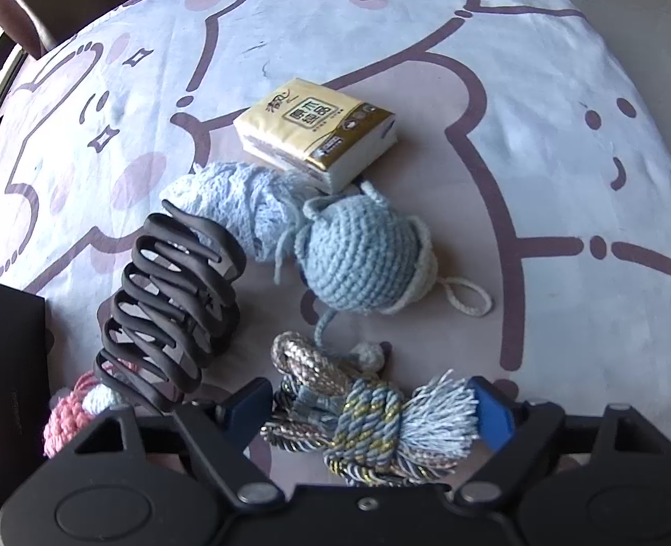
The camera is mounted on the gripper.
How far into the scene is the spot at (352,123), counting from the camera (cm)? approximately 18.0cm
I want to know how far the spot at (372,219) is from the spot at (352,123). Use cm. approximately 6.6cm
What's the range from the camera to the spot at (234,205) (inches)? approximately 6.6in
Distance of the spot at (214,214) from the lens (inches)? approximately 6.7in
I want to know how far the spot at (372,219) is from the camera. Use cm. approximately 14.5cm
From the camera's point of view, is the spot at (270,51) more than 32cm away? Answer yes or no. no
